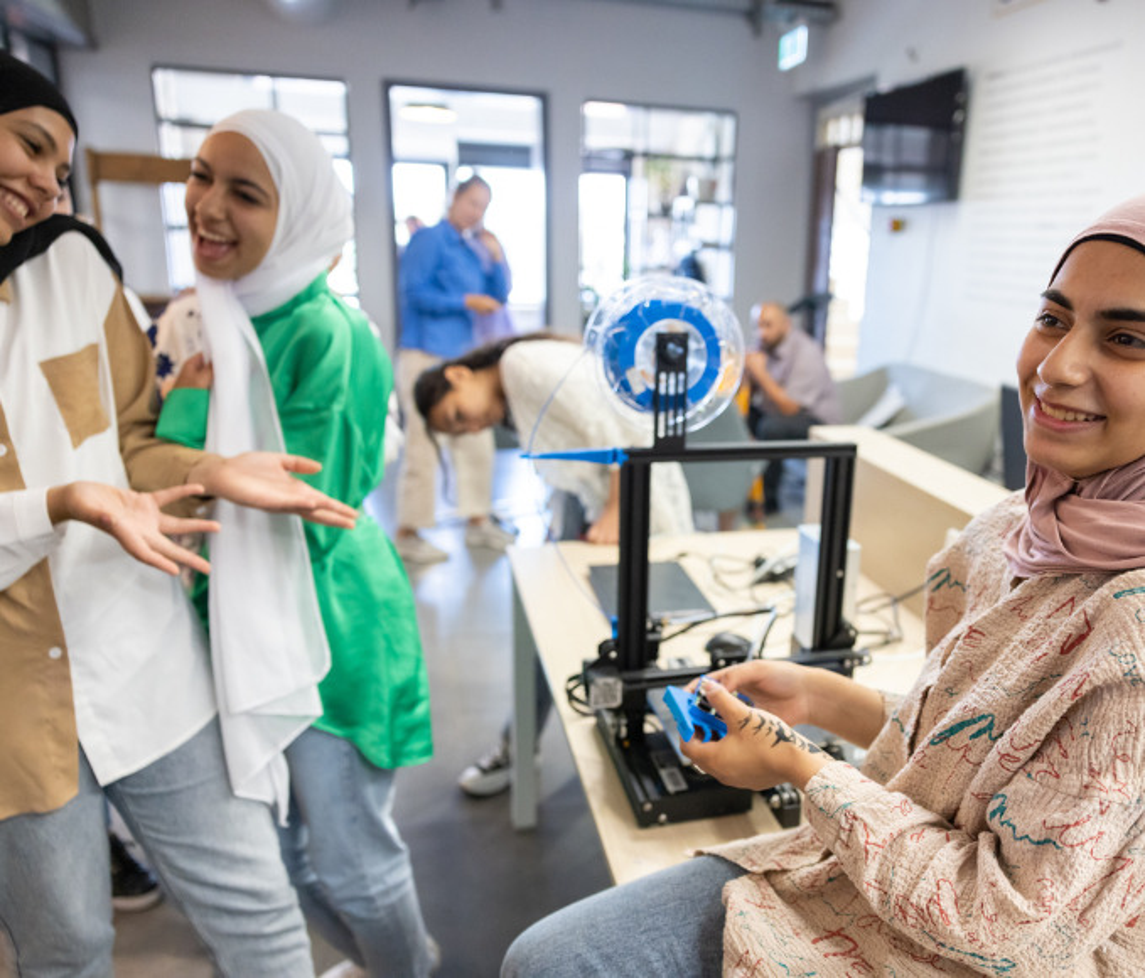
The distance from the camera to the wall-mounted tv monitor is 4.71 meters.
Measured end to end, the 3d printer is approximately 0.76 meters.
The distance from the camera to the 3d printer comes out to 1.54 meters.
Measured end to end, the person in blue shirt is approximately 1.50 meters.
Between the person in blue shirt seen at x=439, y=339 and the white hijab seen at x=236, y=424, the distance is 2.74 meters.
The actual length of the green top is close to 0.74 meters.
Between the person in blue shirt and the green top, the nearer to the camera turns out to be the green top.
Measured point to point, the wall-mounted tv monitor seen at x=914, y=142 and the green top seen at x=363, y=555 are 3.93 meters apart.
